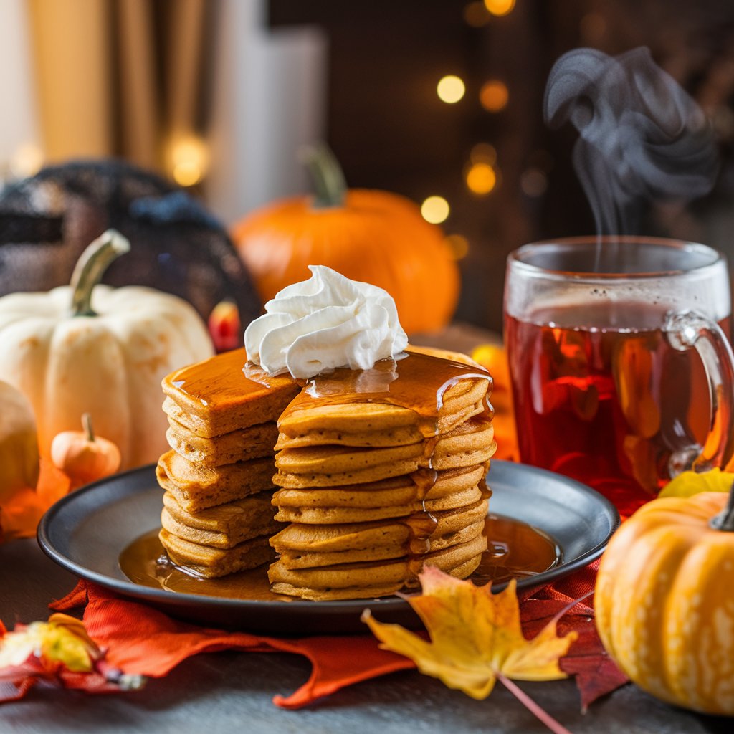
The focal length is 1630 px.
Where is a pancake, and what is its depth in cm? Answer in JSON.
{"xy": [330, 473], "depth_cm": 57.9}
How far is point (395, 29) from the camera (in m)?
1.571
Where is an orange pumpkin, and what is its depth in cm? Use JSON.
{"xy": [353, 244], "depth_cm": 119.4}
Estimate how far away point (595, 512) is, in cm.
64.2
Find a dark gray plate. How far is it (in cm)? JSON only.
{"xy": [140, 513], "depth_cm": 67.1}
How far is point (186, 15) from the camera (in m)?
1.603
